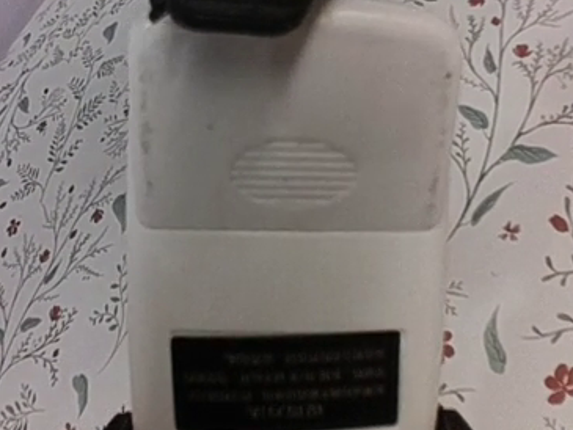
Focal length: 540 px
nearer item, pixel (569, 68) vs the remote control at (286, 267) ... The remote control at (286, 267)
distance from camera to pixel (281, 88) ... 8cm
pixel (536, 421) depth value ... 21cm
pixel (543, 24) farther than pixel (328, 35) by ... 22cm
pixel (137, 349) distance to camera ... 8cm
